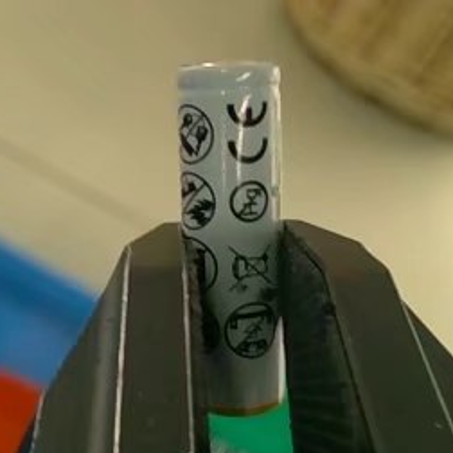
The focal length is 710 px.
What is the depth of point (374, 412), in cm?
6.2
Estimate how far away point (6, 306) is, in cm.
20.7
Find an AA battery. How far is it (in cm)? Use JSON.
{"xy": [229, 101], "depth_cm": 9.1}
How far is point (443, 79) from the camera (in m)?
0.41
